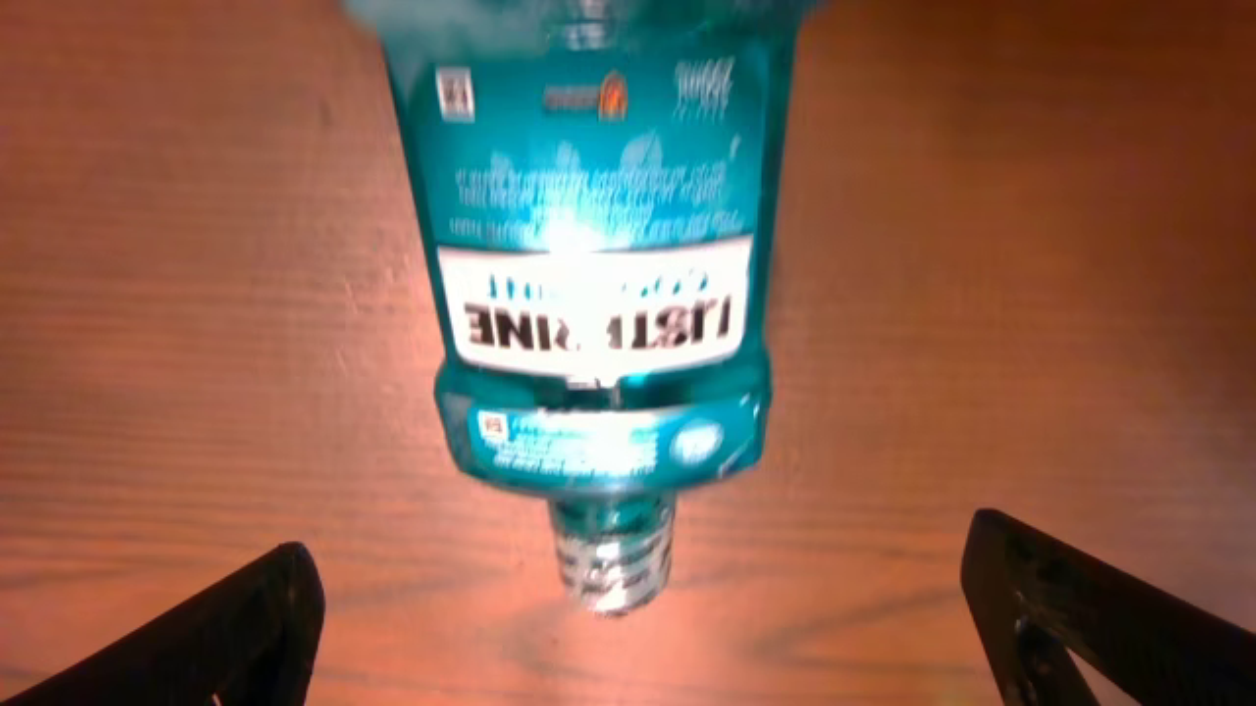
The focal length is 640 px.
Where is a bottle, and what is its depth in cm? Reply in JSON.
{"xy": [591, 108], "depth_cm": 9.1}
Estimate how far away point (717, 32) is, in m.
0.091
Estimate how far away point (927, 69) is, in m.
0.130
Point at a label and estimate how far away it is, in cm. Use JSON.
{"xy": [599, 316], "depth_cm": 10.8}
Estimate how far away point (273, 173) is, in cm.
13.5
